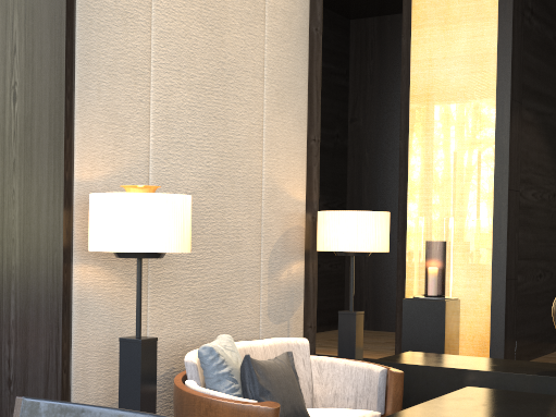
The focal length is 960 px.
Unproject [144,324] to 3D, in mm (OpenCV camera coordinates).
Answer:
(-562, 490, 4005)

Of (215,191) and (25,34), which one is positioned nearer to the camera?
(25,34)

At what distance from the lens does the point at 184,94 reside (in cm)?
428

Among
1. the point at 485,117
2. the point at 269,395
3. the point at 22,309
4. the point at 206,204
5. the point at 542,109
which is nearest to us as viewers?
the point at 22,309

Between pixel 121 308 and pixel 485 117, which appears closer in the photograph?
pixel 121 308

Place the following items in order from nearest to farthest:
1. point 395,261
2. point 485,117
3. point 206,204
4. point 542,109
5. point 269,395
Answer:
point 269,395, point 206,204, point 485,117, point 542,109, point 395,261

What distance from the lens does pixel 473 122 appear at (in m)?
9.28

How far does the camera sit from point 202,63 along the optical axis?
14.5ft

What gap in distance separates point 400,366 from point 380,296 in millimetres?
7676

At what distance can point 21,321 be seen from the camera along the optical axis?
11.9ft

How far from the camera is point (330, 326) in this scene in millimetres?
12654

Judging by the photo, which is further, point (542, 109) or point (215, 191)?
point (542, 109)

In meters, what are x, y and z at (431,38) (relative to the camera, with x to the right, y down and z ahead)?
(1.45, -1.61, 9.51)

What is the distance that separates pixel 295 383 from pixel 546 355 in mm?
6958

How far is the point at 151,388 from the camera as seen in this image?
3476 millimetres

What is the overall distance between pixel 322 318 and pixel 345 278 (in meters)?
0.83

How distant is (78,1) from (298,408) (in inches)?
73.6

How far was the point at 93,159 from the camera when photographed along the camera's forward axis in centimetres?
372

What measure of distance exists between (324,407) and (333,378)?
0.50 ft

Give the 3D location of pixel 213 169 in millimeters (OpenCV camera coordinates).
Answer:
(-299, -181, 4486)

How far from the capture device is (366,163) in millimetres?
12975

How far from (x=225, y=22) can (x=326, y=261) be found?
8.18 metres

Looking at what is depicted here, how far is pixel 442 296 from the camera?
882 cm
